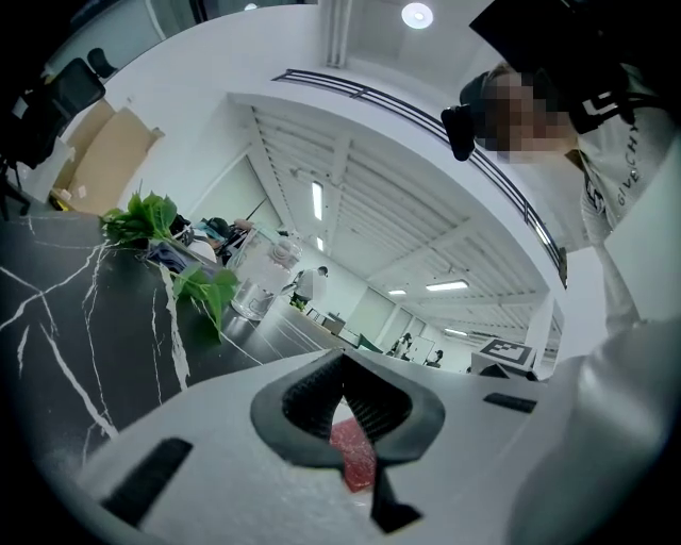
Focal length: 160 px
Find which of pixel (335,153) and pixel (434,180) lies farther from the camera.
pixel (335,153)
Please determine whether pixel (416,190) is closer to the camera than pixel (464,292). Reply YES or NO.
YES.
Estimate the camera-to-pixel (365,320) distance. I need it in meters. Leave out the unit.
4.82
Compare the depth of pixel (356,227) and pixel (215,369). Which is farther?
pixel (356,227)
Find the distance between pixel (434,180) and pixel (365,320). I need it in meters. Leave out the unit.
4.23
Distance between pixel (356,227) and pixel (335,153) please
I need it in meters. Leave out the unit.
1.80
